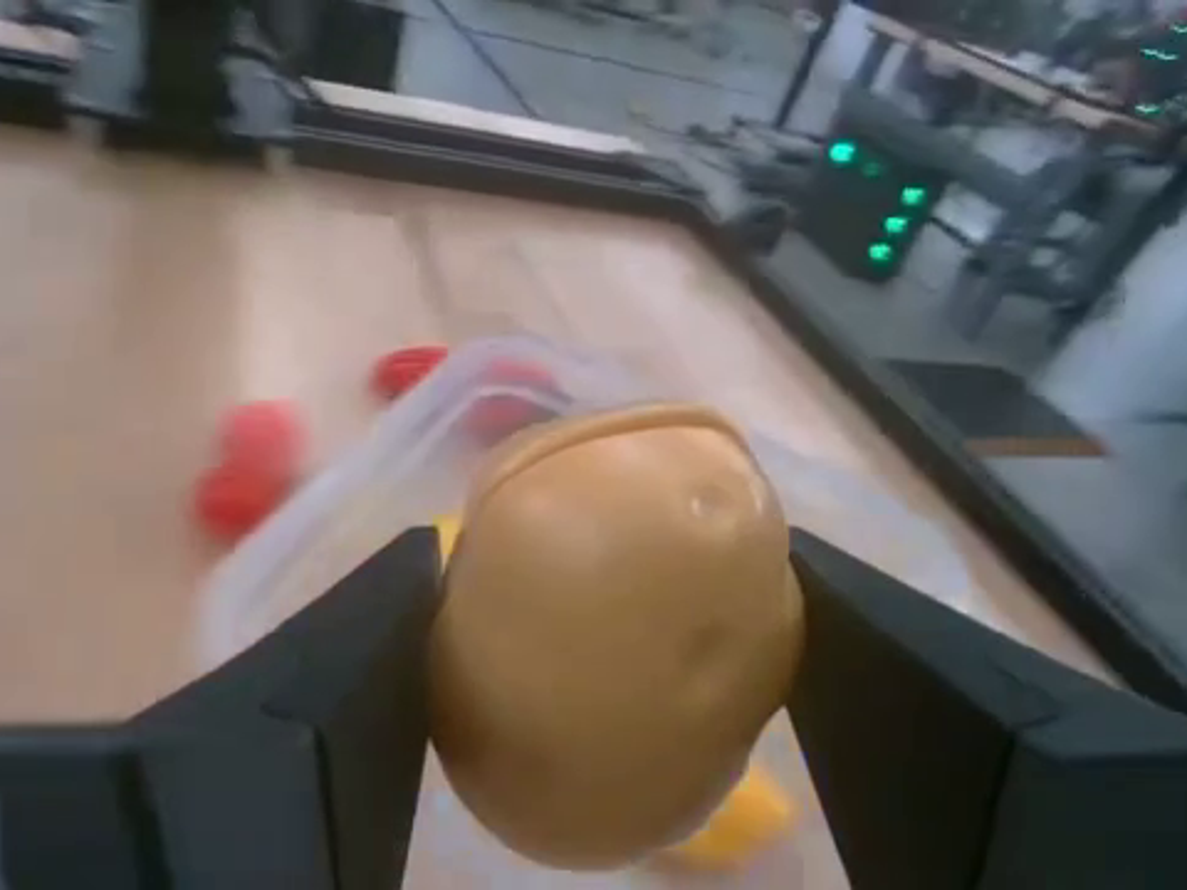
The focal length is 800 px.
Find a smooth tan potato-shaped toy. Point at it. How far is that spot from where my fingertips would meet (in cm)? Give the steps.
Where the fingertips would meet: at (586, 576), depth ≈ 10.9 cm
Smooth tan potato-shaped toy: at (619, 626), depth ≈ 8.2 cm
Ahead = object depth - fingertip depth = 8.2 - 10.9 = -2.7 cm
Right of the fingertips ≈ 0.1 cm
Down from the fingertips ≈ 0.1 cm
Distance = √(ahead² + right² + down²) = √((-2.7)² + 0.1² + 0.1²) = 2.7 cm
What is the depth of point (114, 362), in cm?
32.1
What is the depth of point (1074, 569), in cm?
36.7
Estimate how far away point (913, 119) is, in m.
3.290
